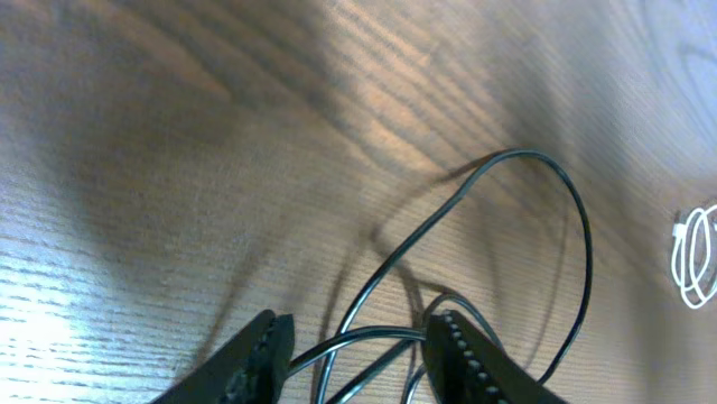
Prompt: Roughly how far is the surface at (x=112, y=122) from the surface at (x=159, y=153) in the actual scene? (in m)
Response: 0.018 m

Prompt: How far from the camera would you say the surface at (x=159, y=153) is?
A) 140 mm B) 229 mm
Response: A

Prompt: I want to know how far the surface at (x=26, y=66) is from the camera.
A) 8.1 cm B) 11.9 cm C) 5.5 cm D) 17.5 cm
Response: B

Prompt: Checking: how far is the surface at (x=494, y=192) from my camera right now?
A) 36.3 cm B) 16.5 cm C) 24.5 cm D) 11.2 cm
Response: C

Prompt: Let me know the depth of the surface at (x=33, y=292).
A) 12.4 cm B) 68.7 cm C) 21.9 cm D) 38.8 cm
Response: A

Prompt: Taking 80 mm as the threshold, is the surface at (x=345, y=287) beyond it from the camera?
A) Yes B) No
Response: A

